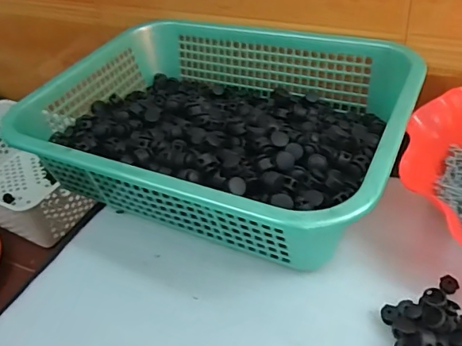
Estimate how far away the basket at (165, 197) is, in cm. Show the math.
Edge pixels: (32, 91), (375, 206)
Real size ≈ 39.7 cm
Size in the image = √((375 - 32)² + (206 - 91)²) = 362 px
Focal length ≈ 470 px
Depth = focal length · real size / size in the image = 470 · 39.7 / 362 = 51.5 cm
